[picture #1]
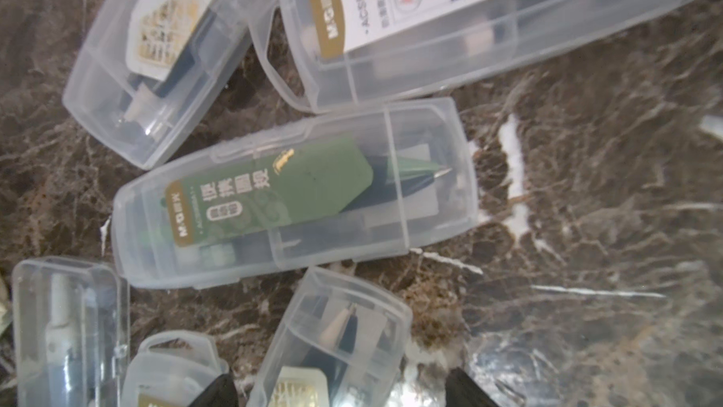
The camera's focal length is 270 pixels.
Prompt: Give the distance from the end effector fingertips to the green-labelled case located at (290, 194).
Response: 2.6 inches.

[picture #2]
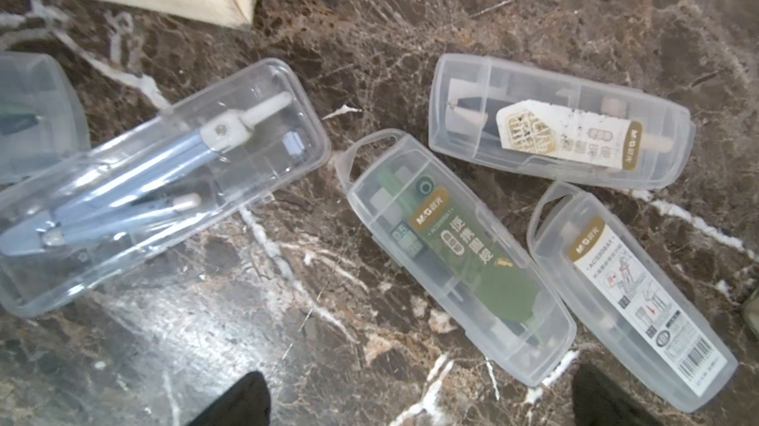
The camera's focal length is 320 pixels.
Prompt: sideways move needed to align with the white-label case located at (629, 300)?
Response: 4.1 inches right.

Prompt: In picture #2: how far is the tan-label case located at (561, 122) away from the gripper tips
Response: 4.7 inches.

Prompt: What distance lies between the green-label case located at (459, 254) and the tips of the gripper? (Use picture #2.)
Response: 2.3 inches.

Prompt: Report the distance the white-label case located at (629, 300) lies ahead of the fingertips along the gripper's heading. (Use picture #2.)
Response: 2.3 inches.

